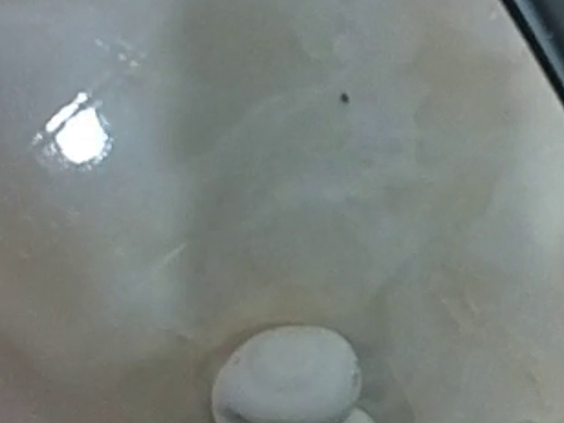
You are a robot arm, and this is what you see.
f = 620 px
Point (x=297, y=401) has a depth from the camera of 8.8cm.
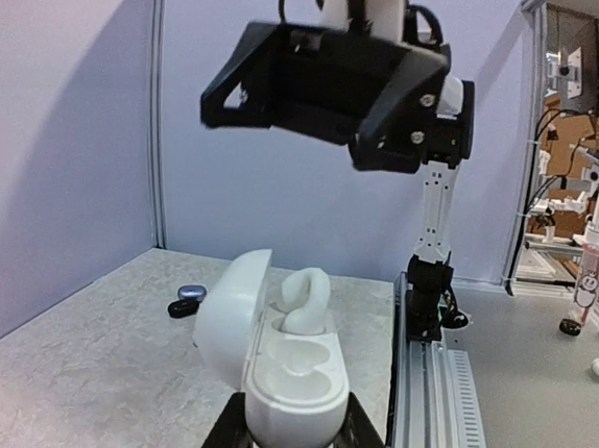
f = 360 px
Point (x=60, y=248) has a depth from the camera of 68.4cm.
